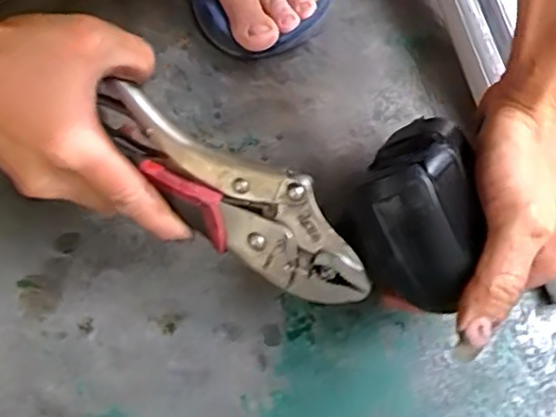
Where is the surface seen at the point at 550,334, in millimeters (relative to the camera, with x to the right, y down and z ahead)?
(173, 79, 381)

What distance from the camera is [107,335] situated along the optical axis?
0.373 meters

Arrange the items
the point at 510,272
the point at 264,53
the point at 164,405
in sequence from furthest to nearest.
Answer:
the point at 264,53, the point at 164,405, the point at 510,272

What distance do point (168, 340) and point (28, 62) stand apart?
186 millimetres

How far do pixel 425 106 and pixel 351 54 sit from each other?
7.6 cm

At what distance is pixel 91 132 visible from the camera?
0.287 metres

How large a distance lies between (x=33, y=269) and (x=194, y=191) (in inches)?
5.72

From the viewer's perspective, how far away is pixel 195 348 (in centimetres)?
37.1

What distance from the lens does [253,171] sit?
1.010 ft

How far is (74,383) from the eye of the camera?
0.361 metres

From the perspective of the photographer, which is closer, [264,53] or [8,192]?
[8,192]

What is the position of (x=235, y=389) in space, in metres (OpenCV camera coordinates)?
(-0.026, 0.110, 0.362)

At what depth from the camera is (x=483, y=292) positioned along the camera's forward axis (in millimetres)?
270

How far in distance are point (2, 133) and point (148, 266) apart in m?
0.137

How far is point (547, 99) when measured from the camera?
280mm

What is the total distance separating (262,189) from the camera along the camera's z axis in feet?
1.020

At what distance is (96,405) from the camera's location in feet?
1.170

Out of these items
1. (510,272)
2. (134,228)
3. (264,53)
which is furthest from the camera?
(264,53)

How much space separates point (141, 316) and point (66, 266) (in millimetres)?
63

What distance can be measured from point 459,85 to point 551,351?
20.2 cm

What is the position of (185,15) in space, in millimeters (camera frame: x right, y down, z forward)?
(-75, -157, 470)

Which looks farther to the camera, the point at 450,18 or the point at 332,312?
the point at 450,18

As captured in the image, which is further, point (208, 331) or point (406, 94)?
point (406, 94)
